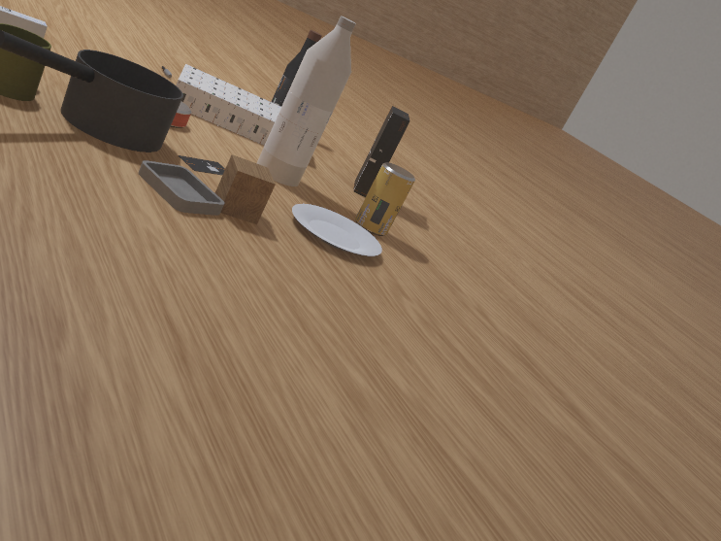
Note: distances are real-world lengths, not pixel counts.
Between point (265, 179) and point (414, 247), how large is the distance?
1.311 feet

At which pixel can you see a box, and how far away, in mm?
(227,105), 1521 mm

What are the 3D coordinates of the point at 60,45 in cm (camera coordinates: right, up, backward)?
(-60.7, 45.6, -152.3)

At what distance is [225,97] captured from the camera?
1.53 meters

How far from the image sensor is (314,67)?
1.31 meters

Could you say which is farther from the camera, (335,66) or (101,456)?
(335,66)

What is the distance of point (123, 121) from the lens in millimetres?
1148

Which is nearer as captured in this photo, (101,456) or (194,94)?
(101,456)

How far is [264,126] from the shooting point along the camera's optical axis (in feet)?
5.08

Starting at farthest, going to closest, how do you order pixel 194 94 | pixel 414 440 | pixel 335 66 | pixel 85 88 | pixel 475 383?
pixel 194 94, pixel 335 66, pixel 85 88, pixel 475 383, pixel 414 440

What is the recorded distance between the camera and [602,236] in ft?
8.29

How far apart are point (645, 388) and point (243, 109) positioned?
3.062ft

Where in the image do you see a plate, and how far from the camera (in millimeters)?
[337,230], 1284 millimeters

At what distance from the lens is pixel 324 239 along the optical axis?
1.18 metres

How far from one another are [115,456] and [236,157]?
0.65 meters

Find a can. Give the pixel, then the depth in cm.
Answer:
(384, 199), 134.6 cm

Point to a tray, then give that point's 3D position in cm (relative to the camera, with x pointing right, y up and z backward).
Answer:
[181, 187], at (-26.7, 12.4, -112.8)

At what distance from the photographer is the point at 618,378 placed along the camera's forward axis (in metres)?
1.30

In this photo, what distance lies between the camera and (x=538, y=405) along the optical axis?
103.5 centimetres

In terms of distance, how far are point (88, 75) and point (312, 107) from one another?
0.39 m

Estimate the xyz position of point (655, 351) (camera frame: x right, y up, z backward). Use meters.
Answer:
(0.612, -0.167, -1.563)
